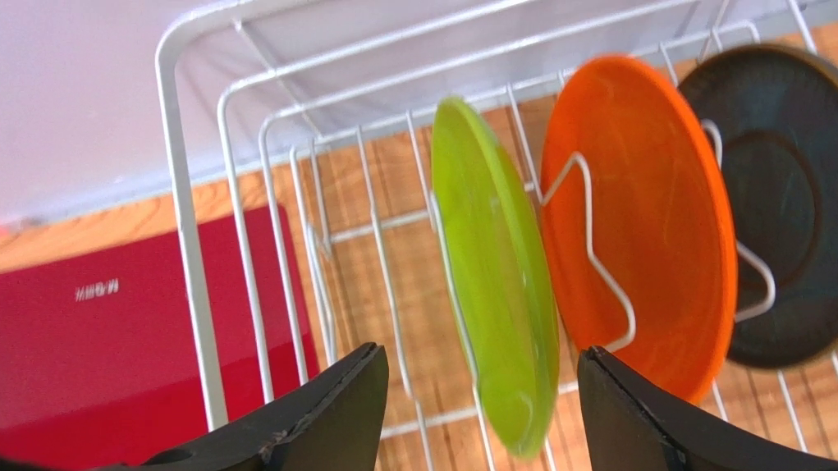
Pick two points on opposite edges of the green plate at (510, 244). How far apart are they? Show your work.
True size ≈ 12.7 cm
Opposite edges: (463, 102), (538, 451)
Size in the image = √((538 − 463)² + (451 − 102)²) = 357 px
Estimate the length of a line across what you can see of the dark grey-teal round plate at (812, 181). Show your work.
True size ≈ 11.8 cm
Opposite edges: (773, 44), (829, 351)
Size in the image = √((829 − 773)² + (351 − 44)²) = 312 px
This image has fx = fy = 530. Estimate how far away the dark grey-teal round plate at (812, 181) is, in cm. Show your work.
Distance = focal length × true size / size in the image = 530 × 11.8 / 312 = 20.0 cm
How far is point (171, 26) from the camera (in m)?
0.218
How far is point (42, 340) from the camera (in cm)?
29.9
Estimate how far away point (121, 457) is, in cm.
28.9
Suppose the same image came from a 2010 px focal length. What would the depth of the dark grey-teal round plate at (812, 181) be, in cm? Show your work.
Distance = focal length × true size / size in the image = 2010 × 11.8 / 312 = 76.0 cm
